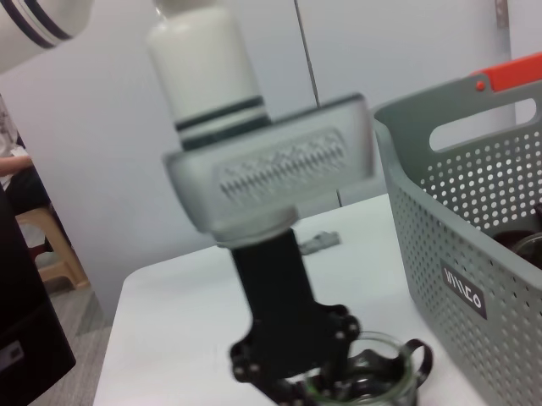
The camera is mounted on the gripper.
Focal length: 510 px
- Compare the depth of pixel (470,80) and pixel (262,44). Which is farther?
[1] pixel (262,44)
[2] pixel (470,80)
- [1] pixel (262,44)
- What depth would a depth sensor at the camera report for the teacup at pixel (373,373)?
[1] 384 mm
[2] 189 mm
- [1] 384 mm
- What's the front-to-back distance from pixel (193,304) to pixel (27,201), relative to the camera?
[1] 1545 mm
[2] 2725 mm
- [1] 1545 mm
